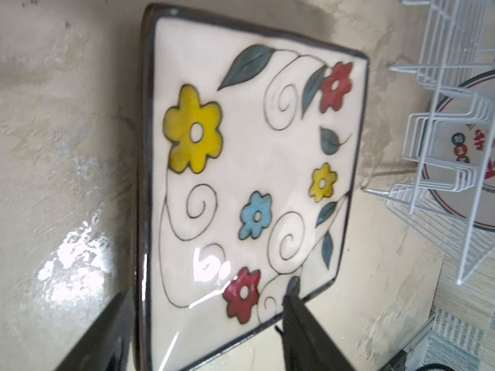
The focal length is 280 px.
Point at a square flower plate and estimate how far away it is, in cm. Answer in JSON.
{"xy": [254, 95], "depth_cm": 17.8}
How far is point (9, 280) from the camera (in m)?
0.15
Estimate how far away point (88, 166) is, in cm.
16.2
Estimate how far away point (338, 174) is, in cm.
25.4
